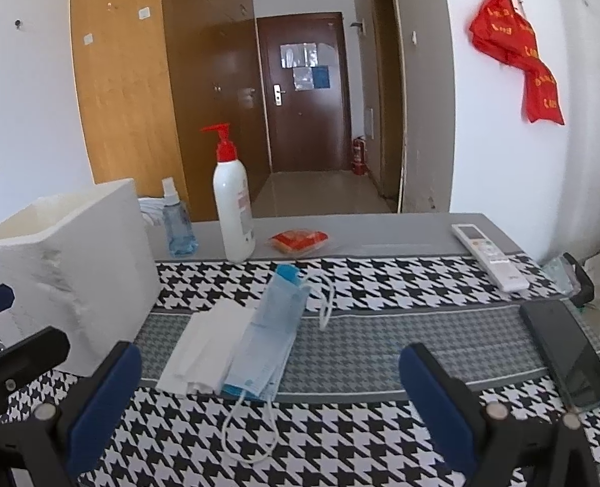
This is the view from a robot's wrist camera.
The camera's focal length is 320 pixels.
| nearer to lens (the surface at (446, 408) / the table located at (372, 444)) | the surface at (446, 408) |
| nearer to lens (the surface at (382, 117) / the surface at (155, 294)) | the surface at (155, 294) |
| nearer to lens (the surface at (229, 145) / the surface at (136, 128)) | the surface at (229, 145) |
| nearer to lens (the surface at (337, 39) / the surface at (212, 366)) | the surface at (212, 366) |
